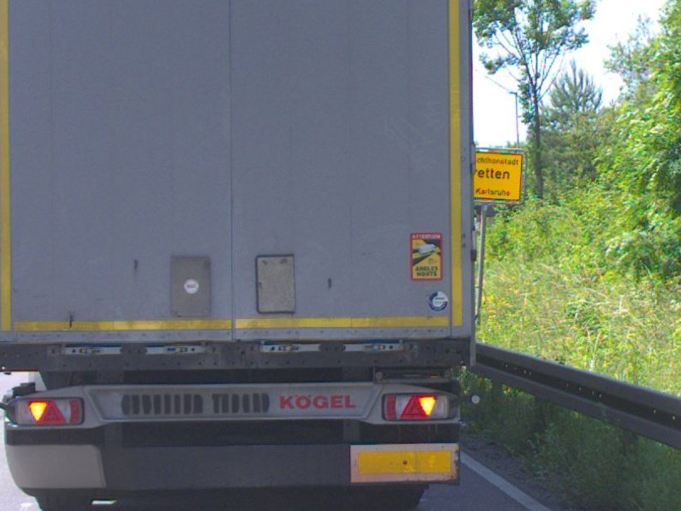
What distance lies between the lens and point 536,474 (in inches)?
828

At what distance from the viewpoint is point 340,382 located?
18899 mm

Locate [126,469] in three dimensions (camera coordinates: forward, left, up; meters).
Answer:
(15.17, 1.12, -1.11)

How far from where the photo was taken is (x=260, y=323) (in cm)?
1510

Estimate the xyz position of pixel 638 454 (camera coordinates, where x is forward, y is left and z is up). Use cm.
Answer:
(1808, -185, -123)

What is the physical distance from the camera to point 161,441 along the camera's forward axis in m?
16.1

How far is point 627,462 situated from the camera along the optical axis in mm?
18728

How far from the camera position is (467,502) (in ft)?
61.0

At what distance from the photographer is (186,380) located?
61.1ft

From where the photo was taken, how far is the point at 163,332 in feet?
49.5

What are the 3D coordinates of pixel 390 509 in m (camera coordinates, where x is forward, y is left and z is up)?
(17.93, -0.31, -1.56)

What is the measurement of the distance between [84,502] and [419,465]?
3.24 meters

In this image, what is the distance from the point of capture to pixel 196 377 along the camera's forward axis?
18.6 m
